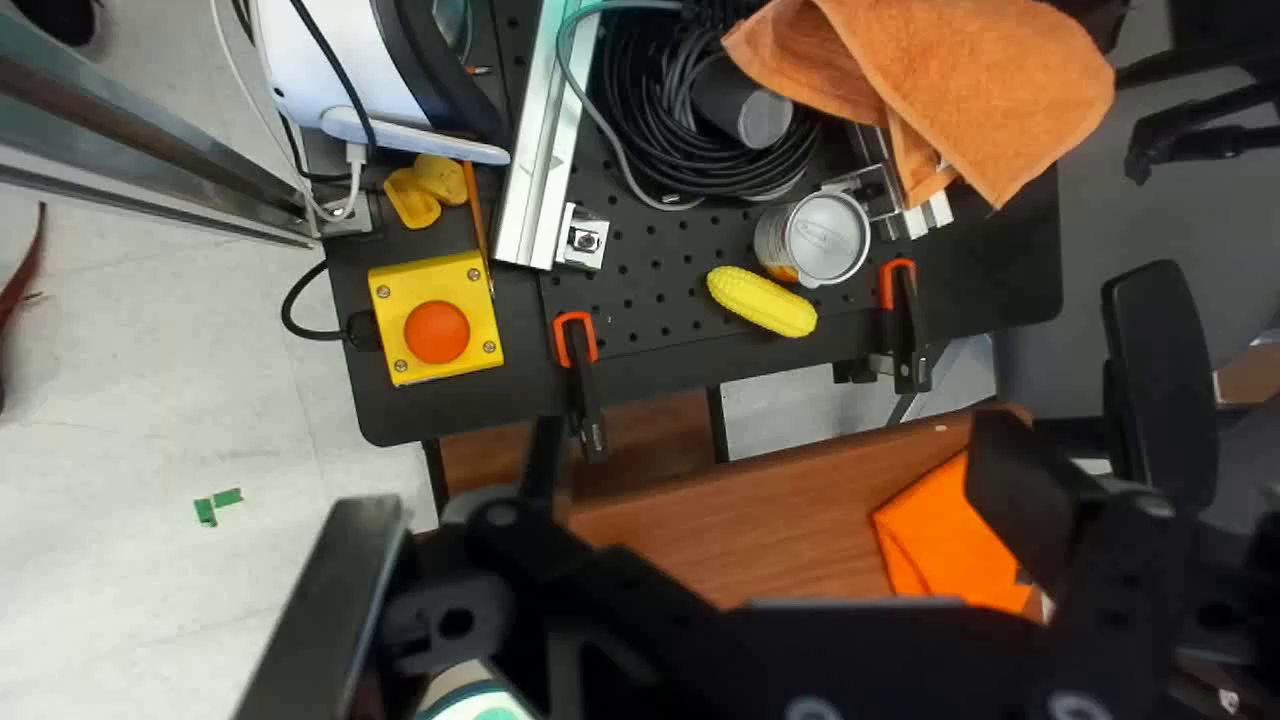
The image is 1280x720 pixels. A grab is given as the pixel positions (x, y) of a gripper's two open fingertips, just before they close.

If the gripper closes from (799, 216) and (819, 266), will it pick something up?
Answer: No

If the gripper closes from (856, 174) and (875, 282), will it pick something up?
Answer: No

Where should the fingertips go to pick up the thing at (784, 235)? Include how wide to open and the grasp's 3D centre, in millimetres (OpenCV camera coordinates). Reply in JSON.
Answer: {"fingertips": [[793, 185], [819, 298]], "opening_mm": 90, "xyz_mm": [130, -92, 570]}

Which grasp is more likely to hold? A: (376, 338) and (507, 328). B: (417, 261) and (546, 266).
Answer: A

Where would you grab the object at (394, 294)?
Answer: [[372, 331], [502, 306]]

